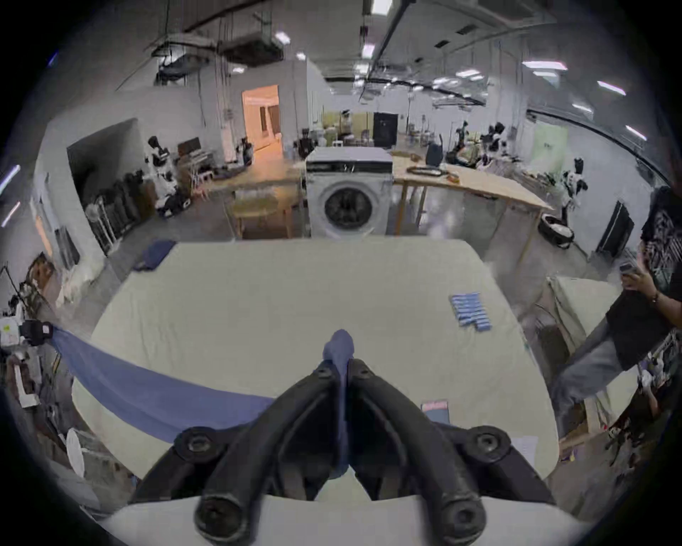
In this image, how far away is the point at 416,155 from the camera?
5.789 feet

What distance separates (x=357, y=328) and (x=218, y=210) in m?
3.078

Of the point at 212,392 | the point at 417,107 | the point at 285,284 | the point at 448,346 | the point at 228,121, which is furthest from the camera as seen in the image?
the point at 417,107

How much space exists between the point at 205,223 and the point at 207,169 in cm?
301.9

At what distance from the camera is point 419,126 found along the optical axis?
226.18 inches

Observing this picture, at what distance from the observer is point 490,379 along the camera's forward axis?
450mm

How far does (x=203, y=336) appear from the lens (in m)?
0.586

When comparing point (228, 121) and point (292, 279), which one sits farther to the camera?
point (228, 121)

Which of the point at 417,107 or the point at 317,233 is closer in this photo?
the point at 317,233

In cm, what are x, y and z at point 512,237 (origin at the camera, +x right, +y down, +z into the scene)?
(240.7, -49.8, 214.7)

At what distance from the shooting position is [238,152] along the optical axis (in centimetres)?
275.1

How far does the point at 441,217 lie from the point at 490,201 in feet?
5.938

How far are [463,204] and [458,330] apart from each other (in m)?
3.125

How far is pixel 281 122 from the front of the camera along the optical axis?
4.571 metres

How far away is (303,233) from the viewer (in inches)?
74.43

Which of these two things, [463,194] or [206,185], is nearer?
[206,185]

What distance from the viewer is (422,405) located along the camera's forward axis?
0.432 metres

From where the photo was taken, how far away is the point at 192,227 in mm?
2373

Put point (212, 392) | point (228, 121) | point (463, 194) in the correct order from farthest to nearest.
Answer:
point (228, 121) > point (463, 194) > point (212, 392)

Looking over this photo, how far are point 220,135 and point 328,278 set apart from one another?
6.012 metres

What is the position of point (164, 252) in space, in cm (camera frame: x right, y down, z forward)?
(-104.3, -12.6, 89.7)

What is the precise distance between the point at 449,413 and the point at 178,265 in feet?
4.291

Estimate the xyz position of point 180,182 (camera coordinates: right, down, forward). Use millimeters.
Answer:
(-3547, -2002, 3251)
